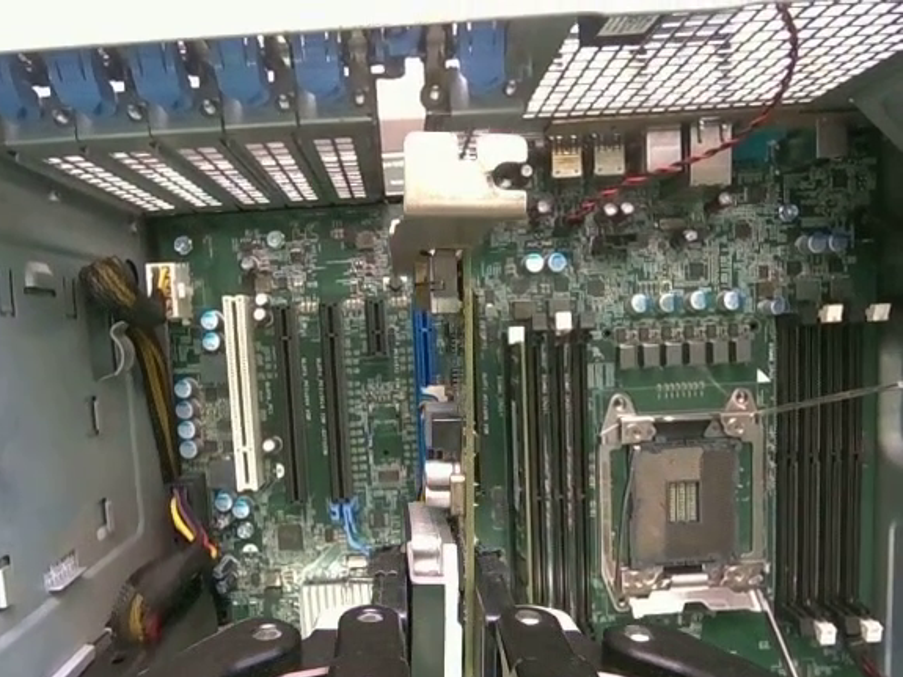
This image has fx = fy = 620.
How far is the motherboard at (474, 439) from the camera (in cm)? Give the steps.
Actual size ≈ 31.4 cm
Edge pixels: (183, 458), (871, 415)
Apparent size = sqrt((871 - 183)^2 + (458 - 415)^2) = 689 px
Depth = focal length * actual size / apparent size = 620 * 31.4 / 689 = 28.3 cm
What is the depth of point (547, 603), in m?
0.284
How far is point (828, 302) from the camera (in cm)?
27.5
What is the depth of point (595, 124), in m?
0.243
